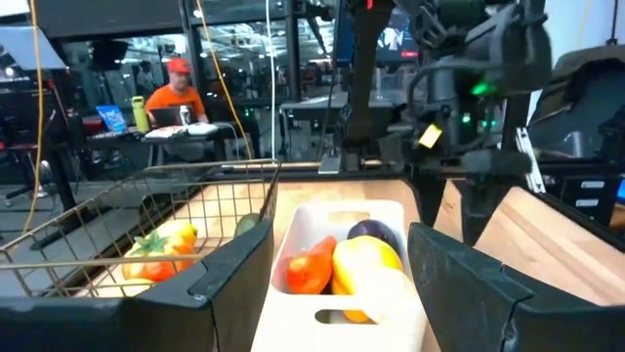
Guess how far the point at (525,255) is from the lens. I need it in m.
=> 0.420 m
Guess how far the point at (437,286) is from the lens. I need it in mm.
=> 85 mm
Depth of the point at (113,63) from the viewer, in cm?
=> 332.0 cm
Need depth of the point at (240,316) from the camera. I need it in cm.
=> 7.3 cm
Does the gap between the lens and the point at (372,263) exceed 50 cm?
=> nope
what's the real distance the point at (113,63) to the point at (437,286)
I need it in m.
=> 4.095 m
